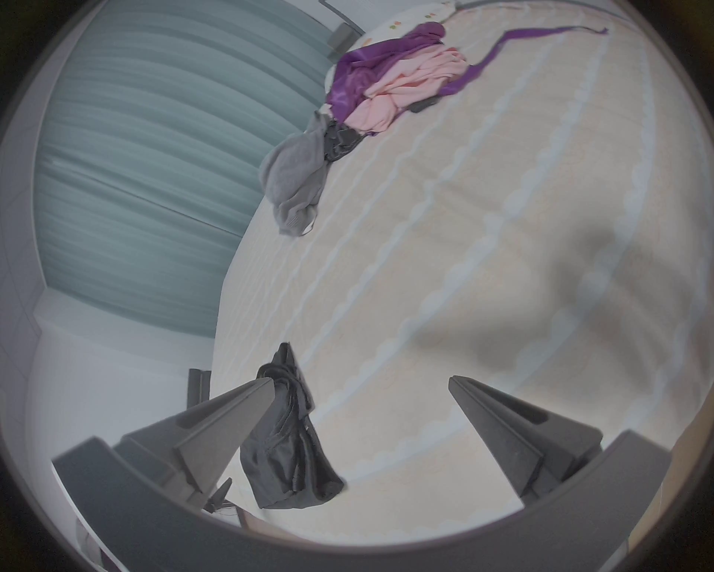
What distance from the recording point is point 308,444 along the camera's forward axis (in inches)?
7.35

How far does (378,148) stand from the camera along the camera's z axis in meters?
0.265

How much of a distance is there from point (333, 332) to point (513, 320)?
7.00 inches

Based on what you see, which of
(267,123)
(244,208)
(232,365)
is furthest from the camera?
(244,208)

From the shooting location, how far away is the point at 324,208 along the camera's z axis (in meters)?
0.336

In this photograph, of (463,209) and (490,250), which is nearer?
(490,250)

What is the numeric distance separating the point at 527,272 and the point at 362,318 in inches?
5.86

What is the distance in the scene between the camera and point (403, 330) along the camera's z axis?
0.158 meters

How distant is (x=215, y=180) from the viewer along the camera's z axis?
1.114 m

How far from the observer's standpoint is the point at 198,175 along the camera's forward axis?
1033mm

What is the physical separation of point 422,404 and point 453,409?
24mm

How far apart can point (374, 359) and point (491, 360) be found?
9.9cm

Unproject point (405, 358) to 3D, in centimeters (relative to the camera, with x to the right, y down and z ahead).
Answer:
(4.0, 5.8, 14.9)

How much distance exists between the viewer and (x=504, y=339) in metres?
0.102

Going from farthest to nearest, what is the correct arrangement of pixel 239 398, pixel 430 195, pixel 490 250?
1. pixel 430 195
2. pixel 490 250
3. pixel 239 398

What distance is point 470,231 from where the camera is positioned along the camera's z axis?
136 millimetres

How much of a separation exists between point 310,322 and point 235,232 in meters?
1.614

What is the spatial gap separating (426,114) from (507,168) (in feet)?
0.553

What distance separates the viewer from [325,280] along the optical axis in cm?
26.2

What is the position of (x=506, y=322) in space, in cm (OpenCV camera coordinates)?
(9.6, 2.3, 10.3)

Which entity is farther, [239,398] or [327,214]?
[327,214]

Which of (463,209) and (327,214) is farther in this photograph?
(327,214)

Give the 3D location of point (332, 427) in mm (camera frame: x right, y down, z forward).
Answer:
(-27, 154, 181)
